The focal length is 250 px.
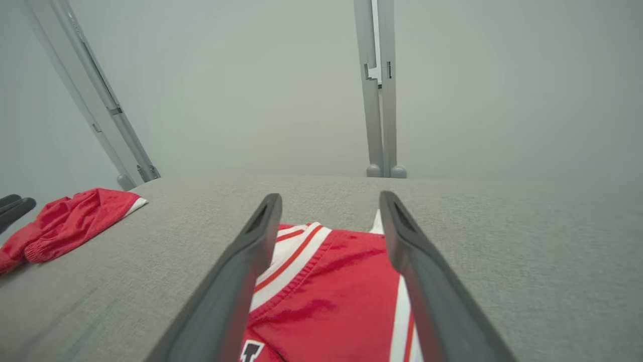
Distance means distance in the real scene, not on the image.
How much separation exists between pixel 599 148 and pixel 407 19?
461 millimetres

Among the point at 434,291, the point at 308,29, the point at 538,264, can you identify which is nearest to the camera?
the point at 434,291

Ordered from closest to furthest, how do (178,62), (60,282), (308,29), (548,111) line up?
(60,282)
(548,111)
(308,29)
(178,62)

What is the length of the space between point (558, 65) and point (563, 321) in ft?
1.59

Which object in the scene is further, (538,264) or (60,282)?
(60,282)

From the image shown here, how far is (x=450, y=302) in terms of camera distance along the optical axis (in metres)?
0.06

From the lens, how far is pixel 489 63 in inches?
18.72

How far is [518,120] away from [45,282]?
837 mm

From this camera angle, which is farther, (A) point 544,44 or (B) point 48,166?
(B) point 48,166

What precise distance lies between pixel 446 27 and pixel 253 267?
22.60 inches

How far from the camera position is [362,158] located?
698mm

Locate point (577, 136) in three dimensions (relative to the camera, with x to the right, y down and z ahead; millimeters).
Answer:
(509, -89, 477)

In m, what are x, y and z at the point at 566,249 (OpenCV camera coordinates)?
(0.222, 0.062, 0.218)

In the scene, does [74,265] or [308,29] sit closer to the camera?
[74,265]

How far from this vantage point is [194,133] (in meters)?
0.91

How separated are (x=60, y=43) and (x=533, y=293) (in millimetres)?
1331

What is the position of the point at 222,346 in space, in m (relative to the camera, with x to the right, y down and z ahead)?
(-0.023, 0.039, 0.057)

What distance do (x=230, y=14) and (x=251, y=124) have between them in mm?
298

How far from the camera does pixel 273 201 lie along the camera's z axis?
10.2cm

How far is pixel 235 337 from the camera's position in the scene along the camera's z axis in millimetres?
65

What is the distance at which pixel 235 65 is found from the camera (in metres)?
0.70

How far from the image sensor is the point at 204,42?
702 millimetres

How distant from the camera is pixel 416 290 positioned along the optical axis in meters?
0.07
